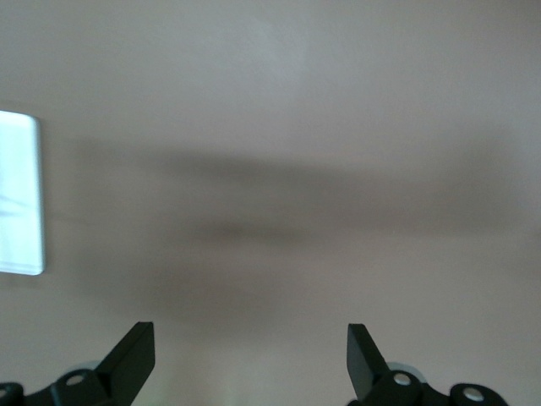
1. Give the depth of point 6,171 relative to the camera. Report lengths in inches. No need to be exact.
18 inches
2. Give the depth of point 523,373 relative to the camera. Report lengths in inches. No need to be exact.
24 inches
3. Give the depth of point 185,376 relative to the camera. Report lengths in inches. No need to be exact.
23 inches
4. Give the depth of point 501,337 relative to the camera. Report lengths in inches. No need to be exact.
23 inches
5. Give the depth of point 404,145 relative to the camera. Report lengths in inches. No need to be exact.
19 inches
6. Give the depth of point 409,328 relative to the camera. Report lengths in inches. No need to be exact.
22 inches
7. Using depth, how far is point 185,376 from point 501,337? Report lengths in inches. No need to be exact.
22 inches
